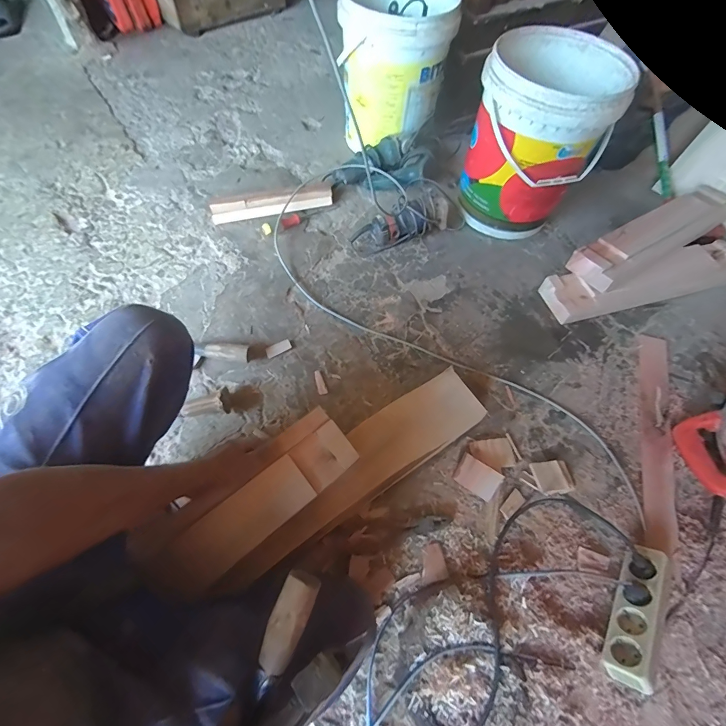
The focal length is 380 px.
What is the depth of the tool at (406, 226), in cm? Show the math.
Edge pixels: (351, 246), (449, 201)
Real span across the line of sight: about 28.4 cm
Span in pixels = sqrt((449 - 351)^2 + (246 - 201)^2) = 108 px
Depth = focal length * real span / span in pixels = 380 * 28.4 / 108 = 99.9 cm
